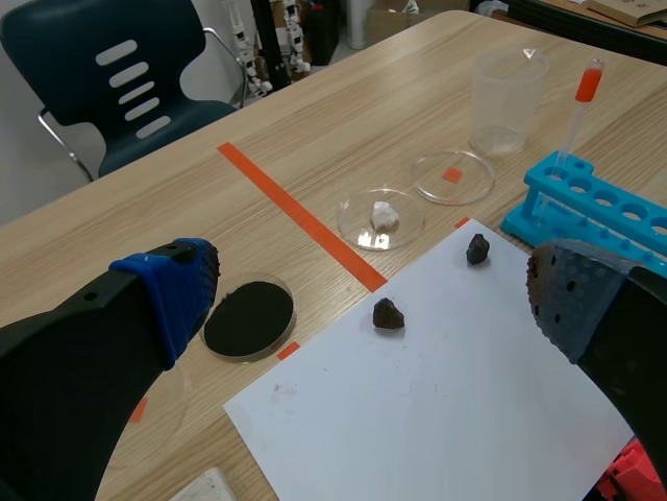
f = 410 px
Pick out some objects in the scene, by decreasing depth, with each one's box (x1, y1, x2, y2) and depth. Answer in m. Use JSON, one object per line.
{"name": "dark blue chair", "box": [0, 0, 236, 181], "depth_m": 1.018}
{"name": "red plastic object", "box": [442, 168, 463, 184], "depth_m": 0.470}
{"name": "clear petri dish", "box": [411, 150, 494, 205], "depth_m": 0.469}
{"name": "clear petri dish", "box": [337, 188, 424, 250], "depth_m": 0.447}
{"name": "white chunk", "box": [371, 201, 399, 232], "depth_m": 0.422}
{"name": "clear plastic beaker", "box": [470, 48, 549, 156], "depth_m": 0.412}
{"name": "dark brown rock", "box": [466, 234, 490, 265], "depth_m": 0.376}
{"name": "petri dish with black powder", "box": [200, 273, 296, 362], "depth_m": 0.374}
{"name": "dark brown rock", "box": [373, 299, 404, 330], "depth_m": 0.343}
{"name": "clear petri dish", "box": [109, 363, 189, 469], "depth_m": 0.326}
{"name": "blue test tube rack", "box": [500, 152, 667, 277], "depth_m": 0.326}
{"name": "white paper sheet", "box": [225, 221, 632, 501], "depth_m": 0.317}
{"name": "test tube with orange cap", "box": [538, 58, 604, 223], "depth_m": 0.296}
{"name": "red plastic object", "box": [597, 439, 667, 501], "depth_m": 0.256}

